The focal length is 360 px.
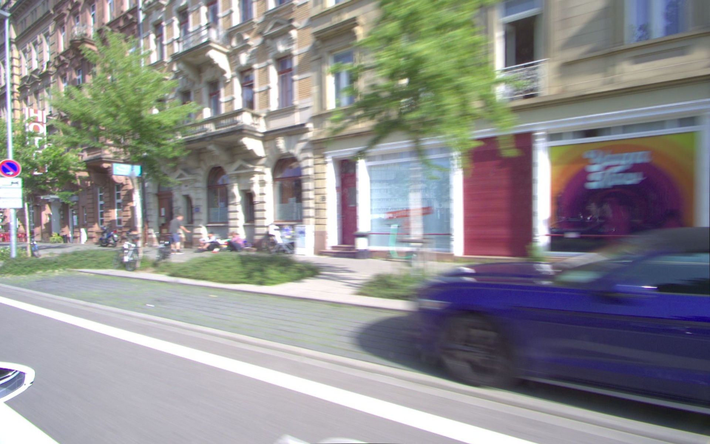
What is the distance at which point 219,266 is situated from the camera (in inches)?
365

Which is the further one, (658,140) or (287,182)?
(287,182)

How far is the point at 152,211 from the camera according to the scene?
20.4 m

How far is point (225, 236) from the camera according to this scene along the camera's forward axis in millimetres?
17377

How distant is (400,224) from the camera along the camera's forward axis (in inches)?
493

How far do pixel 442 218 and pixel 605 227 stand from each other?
14.2 ft

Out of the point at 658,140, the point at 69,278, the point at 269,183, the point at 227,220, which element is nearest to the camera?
the point at 658,140

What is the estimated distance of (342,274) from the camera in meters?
9.33

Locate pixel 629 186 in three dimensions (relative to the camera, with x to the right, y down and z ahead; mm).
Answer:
(6833, -1015, 9063)

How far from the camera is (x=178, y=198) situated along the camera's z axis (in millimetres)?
18781

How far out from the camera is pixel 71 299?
25.5ft

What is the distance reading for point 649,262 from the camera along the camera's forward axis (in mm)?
2791

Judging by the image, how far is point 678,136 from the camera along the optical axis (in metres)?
8.52

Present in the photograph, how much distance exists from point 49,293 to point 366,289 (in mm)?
7457

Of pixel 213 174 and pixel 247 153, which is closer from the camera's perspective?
pixel 247 153

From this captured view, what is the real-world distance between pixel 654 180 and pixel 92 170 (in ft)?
89.9

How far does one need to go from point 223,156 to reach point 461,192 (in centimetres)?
1065

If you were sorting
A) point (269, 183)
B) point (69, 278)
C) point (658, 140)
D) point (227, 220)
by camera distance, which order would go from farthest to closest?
point (227, 220) → point (269, 183) → point (69, 278) → point (658, 140)

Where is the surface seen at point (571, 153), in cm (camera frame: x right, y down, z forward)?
(577, -192, 971)

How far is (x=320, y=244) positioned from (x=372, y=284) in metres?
6.73

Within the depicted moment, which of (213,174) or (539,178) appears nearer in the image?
(539,178)

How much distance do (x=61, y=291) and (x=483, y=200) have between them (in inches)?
446

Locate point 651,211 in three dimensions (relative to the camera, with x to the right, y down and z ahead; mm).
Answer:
(7189, -415, 8834)
